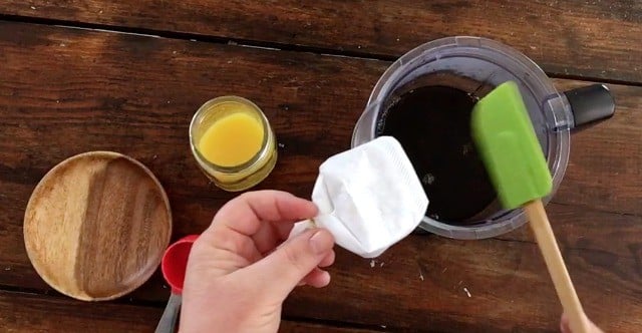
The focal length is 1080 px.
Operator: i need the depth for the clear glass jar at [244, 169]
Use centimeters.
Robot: 88.1
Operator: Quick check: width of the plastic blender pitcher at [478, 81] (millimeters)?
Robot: 163
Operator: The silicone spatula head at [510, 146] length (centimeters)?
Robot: 8.9
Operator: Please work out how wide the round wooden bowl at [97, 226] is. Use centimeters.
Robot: 12.8
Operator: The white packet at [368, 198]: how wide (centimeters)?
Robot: 7.3
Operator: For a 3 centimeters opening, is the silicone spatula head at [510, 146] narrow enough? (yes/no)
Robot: No
